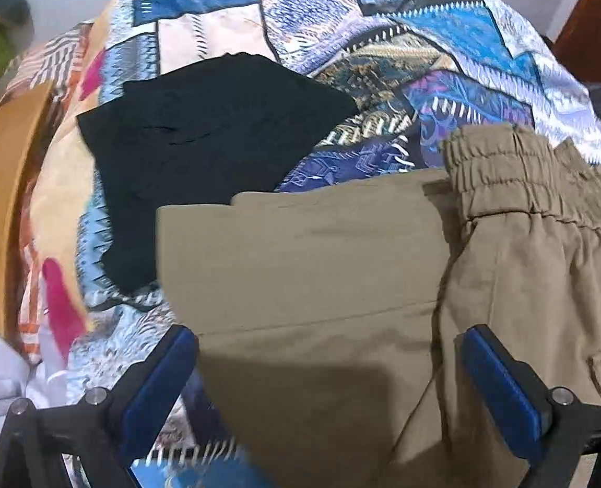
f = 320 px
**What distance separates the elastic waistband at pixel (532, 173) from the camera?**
~12.2 centimetres

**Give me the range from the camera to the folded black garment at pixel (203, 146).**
~29.9 centimetres

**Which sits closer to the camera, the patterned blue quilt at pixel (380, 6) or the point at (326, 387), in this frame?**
The point at (326, 387)

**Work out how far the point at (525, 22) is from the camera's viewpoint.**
~36.2 centimetres

